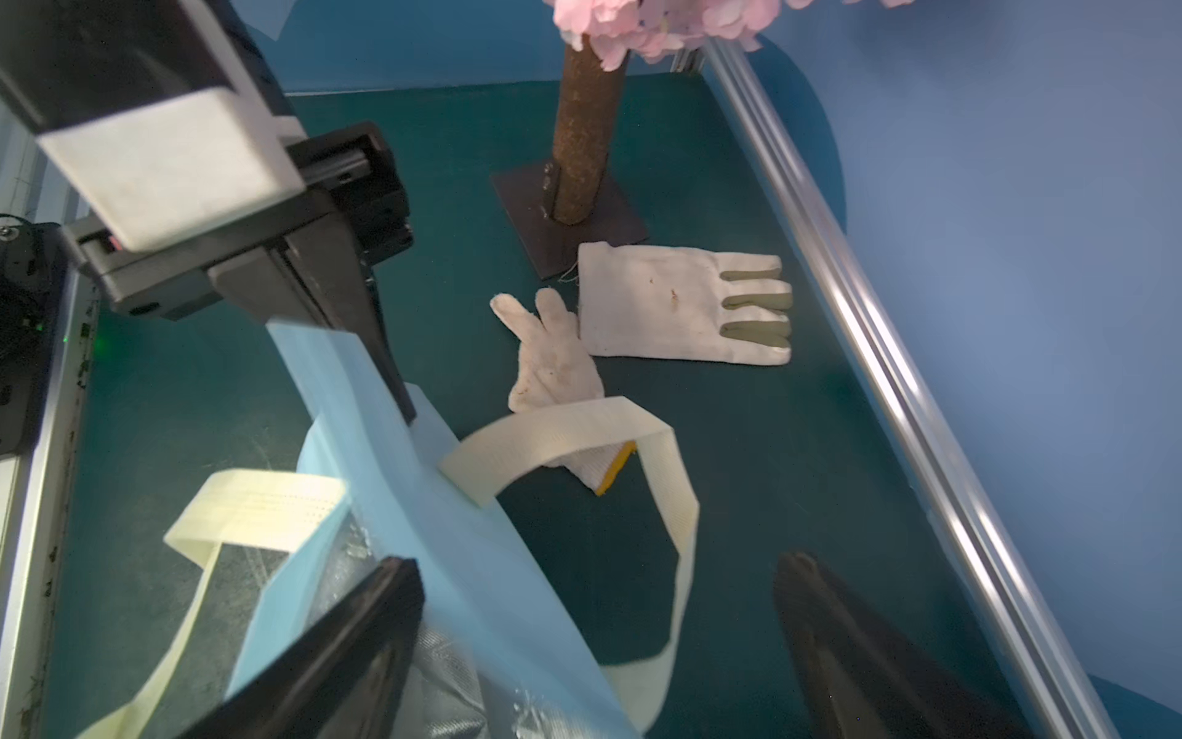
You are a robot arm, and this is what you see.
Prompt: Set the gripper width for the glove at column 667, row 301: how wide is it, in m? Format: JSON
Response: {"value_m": 0.128}

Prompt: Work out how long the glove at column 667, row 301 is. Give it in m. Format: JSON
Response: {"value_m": 0.245}

